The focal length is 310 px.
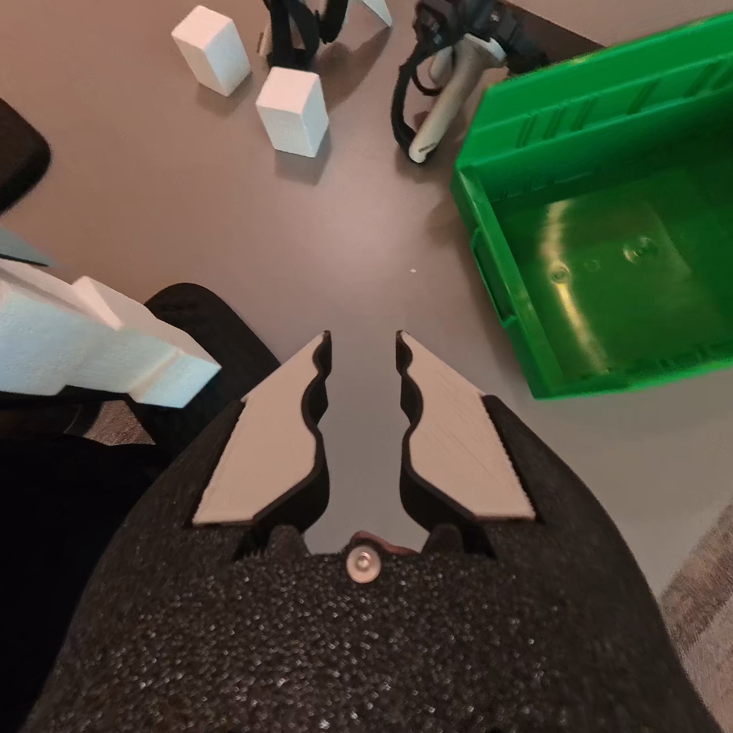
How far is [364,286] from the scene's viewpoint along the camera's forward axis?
0.986 ft

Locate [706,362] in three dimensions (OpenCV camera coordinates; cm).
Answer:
(17.6, -0.2, 15.9)

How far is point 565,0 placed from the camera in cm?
35.0

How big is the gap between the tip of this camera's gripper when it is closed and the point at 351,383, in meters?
0.132

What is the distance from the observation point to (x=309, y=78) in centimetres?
29.8

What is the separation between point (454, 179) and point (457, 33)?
3.50 inches

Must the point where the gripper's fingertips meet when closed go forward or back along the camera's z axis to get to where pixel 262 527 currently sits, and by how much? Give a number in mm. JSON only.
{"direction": "back", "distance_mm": 90}

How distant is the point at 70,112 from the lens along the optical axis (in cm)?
39.0

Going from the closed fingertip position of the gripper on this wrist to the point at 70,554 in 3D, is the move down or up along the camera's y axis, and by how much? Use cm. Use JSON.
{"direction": "down", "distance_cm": 14.8}

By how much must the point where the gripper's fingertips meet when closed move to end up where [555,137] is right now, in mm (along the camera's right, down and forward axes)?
(157, -175, 101)

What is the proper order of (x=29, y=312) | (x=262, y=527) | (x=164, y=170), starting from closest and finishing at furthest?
(x=262, y=527) → (x=29, y=312) → (x=164, y=170)

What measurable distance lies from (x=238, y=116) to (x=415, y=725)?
495mm

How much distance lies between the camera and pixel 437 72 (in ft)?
0.985

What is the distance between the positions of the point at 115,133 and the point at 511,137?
45.3cm

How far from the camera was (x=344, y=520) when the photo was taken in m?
0.256

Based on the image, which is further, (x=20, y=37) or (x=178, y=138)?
(x=20, y=37)

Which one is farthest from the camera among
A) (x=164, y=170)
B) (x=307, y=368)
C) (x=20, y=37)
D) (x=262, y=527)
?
(x=20, y=37)

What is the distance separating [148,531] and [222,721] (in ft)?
0.116

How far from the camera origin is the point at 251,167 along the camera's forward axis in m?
0.345

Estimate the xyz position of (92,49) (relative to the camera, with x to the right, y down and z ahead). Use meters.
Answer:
(-0.366, -0.424, 0.411)

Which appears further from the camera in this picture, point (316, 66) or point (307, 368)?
point (316, 66)

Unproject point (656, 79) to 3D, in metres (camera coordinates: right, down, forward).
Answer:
(0.215, -0.213, 0.228)

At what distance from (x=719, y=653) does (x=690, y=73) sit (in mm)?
1347

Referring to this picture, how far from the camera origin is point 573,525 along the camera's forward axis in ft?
0.201

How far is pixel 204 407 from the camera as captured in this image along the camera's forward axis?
10.61 inches

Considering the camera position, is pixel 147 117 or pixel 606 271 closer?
pixel 606 271

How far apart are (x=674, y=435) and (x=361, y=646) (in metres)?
0.319
